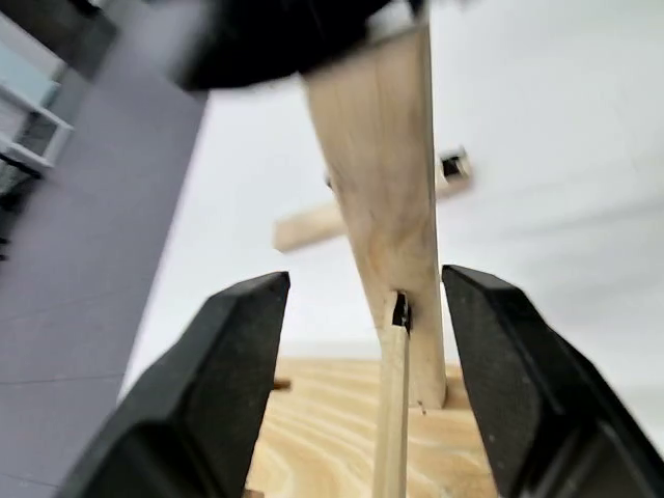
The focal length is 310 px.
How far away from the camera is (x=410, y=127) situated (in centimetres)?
7.4

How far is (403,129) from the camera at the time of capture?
7.5 centimetres

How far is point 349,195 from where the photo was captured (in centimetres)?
9.0

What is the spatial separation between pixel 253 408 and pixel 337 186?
6.1cm

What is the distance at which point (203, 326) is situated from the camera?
6.4 centimetres

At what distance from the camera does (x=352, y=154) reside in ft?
0.263

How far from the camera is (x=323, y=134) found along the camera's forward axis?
79mm

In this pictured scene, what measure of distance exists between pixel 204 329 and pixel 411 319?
3.31 inches

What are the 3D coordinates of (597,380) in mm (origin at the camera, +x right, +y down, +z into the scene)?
(45, 21, 56)

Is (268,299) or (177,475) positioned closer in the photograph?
(177,475)

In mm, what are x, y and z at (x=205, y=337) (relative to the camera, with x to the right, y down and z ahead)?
(-26, 14, 60)

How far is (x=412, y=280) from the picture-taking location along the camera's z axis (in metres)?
0.112

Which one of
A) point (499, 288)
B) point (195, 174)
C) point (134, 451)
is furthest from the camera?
point (195, 174)

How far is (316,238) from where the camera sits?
33.9cm

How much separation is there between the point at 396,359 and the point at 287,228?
0.906 ft

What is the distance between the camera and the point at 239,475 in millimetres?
68

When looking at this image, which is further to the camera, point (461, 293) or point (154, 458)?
point (461, 293)

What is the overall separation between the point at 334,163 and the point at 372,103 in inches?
0.70

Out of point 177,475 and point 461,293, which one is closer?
point 177,475

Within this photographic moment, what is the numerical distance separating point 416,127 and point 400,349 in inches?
2.59

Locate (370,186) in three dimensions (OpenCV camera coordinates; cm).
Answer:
(0.8, -2.1, 8.6)

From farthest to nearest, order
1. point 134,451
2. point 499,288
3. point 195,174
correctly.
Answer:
point 195,174 > point 499,288 > point 134,451

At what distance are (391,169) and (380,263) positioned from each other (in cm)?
3.6
